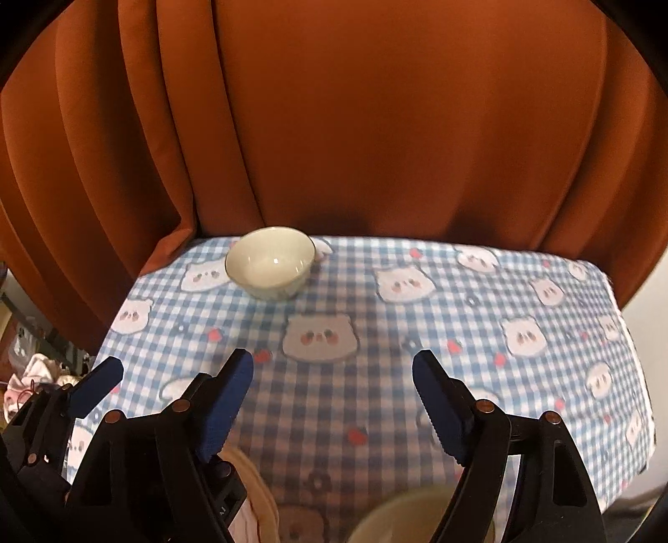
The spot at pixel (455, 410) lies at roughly 0.074m from the camera.
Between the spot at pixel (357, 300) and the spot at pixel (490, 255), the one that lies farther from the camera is the spot at pixel (490, 255).
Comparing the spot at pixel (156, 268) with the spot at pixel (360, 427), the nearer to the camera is the spot at pixel (360, 427).
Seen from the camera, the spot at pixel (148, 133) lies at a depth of 0.249m.
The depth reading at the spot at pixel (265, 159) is 0.353m.
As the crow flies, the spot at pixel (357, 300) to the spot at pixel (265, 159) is 0.259m.
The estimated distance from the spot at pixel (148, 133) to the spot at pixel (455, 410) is 0.440m.
